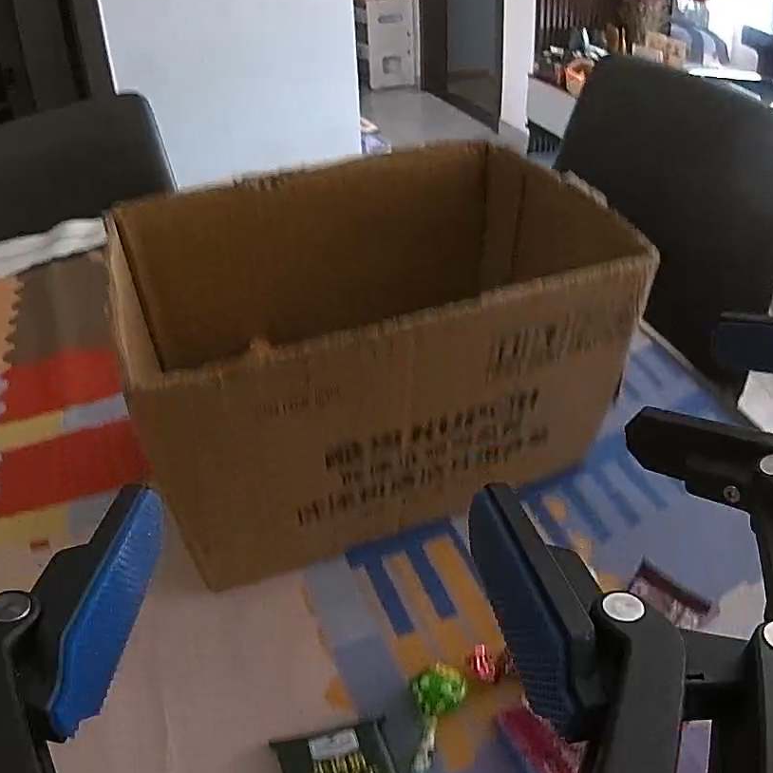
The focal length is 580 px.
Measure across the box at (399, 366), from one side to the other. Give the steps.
Real span ~ 20.1 cm
Edges: (356, 159), (432, 518)
Span in pixels = sqrt((432 - 356)**2 + (518 - 159)**2) = 367 px
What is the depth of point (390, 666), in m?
0.248
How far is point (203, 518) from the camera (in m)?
0.236
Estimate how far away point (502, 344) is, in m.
0.223
